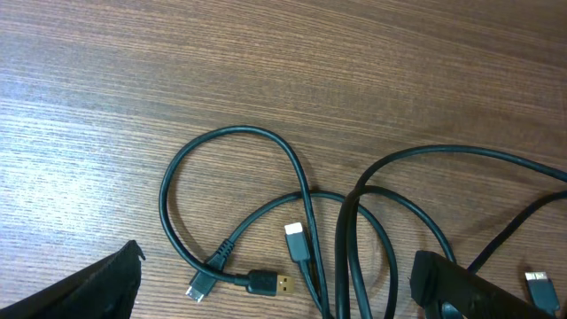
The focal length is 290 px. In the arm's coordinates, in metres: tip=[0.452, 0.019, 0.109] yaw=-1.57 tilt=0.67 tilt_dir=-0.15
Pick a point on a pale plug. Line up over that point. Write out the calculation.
Pale plug: at (295, 241)
Going straight down, the gripper lands at: (261, 243)
Offset right in the picture ≈ 0.023 m
Offset up in the picture ≈ 0.002 m
Picture right, in the arm's axes = (cos(yaw), sin(yaw)) = (cos(-1.57), sin(-1.57)) = (0.001, -1.000)
Picture up, in the arm's axes = (-sin(yaw), cos(yaw)) = (1.000, 0.001)
Move = offset right · picture right + offset up · picture up = 0.023 · (0.001, -1.000) + 0.002 · (1.000, 0.001) = (0.002, -0.023) m
Goal = tip + move = (0.452, 0.019) + (0.002, -0.023) = (0.454, -0.004) m
Distance to move = √(0.002² + (-0.023)²) = 0.023 m
Lined up before moving (within 0.02 m)? 0.023 ≥ 0.02, so no
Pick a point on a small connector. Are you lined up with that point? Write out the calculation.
Small connector: at (203, 288)
Going straight down, the gripper lands at: (261, 243)
Offset right in the picture ≈ -0.039 m
Offset up in the picture ≈ -0.029 m
Picture right, in the arm's axes = (cos(yaw), sin(yaw)) = (cos(-1.57), sin(-1.57)) = (0.001, -1.000)
Picture up, in the arm's axes = (-sin(yaw), cos(yaw)) = (1.000, 0.001)
Move = offset right · picture right + offset up · picture up = -0.039 · (0.001, -1.000) + (-0.029) · (1.000, 0.001) = (-0.029, 0.039) m
Goal = tip + move = (0.452, 0.019) + (-0.029, 0.039) = (0.423, 0.058) m
Distance to move = √((-0.029)² + 0.039²) = 0.049 m
Lined up (within 0.02 m)? 0.049 ≥ 0.02, so no
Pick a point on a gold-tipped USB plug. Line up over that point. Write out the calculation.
Gold-tipped USB plug: at (272, 283)
Going straight down, the gripper lands at: (261, 243)
Offset right in the picture ≈ 0.007 m
Offset up in the picture ≈ -0.025 m
Picture right, in the arm's axes = (cos(yaw), sin(yaw)) = (cos(-1.57), sin(-1.57)) = (0.001, -1.000)
Picture up, in the arm's axes = (-sin(yaw), cos(yaw)) = (1.000, 0.001)
Move = offset right · picture right + offset up · picture up = 0.007 · (0.001, -1.000) + (-0.025) · (1.000, 0.001) = (-0.025, -0.007) m
Goal = tip + move = (0.452, 0.019) + (-0.025, -0.007) = (0.427, 0.012) m
Distance to move = √((-0.025)² + (-0.007)²) = 0.026 m
Lined up before moving (within 0.02 m)? 0.026 ≥ 0.02, so no
